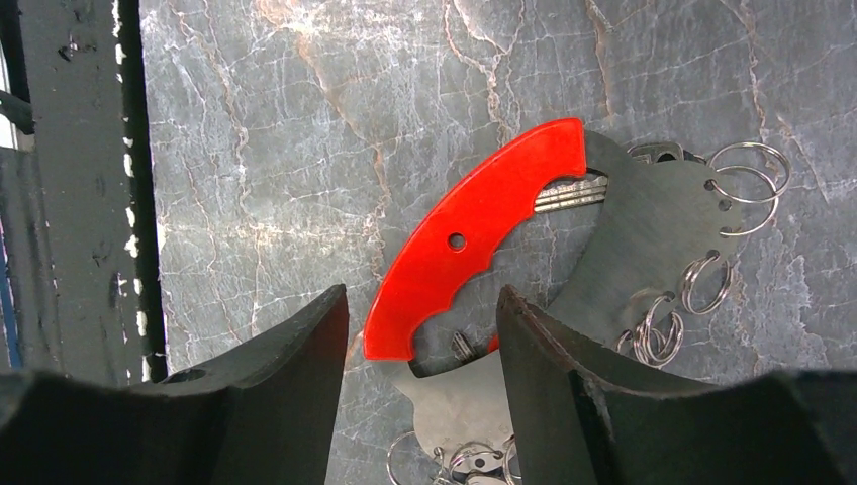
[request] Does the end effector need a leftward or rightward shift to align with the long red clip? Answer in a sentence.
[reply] With the gripper as reference, the long red clip sits to the right.
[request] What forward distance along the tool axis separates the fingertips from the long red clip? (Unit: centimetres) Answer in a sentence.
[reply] To be level with the long red clip, the gripper must still advance 2.4 cm.
